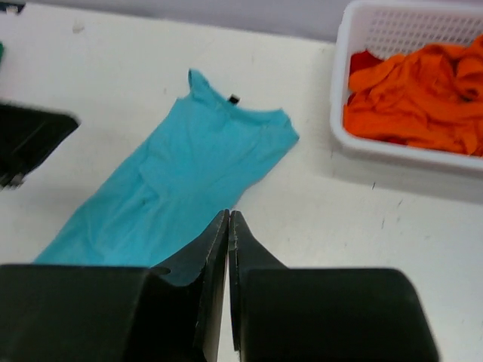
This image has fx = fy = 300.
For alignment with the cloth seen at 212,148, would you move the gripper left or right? left
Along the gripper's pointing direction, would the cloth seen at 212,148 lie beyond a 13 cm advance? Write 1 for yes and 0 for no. 1
